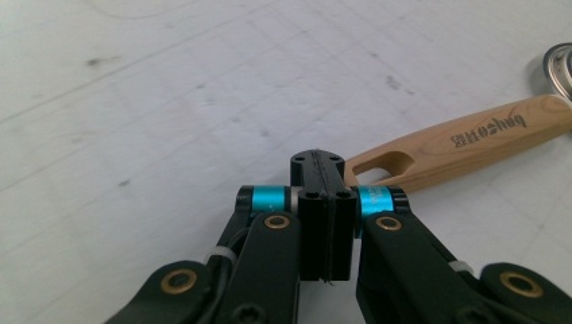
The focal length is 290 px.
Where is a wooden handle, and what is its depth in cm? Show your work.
Position in the image: (447, 150)
Edges: (450, 121), (468, 172)
Size in pixels = sqrt((468 - 450)^2 + (172 - 121)^2) = 54 px
Real size ≈ 2.2 cm
Distance from the camera = focal length * real size / size in pixels = 290 * 2.2 / 54 = 11.8 cm
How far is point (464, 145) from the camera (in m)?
0.118
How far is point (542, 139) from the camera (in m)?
0.131
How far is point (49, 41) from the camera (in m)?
0.144
